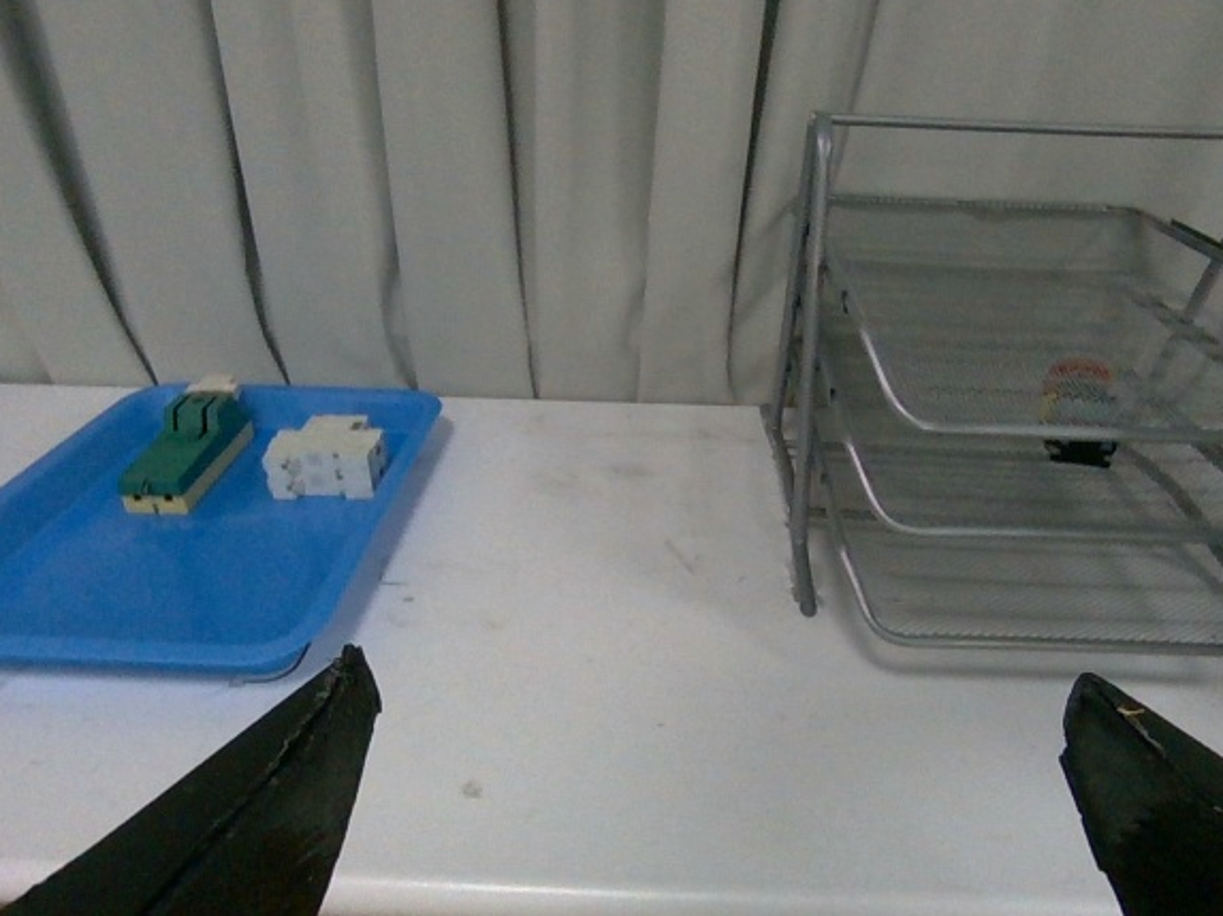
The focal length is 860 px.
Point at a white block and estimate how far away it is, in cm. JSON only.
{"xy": [325, 458], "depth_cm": 60.1}
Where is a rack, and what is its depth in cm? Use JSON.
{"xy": [812, 389], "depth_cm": 52.9}
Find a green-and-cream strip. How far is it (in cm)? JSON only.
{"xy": [182, 449], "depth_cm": 62.2}
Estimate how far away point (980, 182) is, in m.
0.635
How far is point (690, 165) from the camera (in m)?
0.624
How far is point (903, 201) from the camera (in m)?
0.639
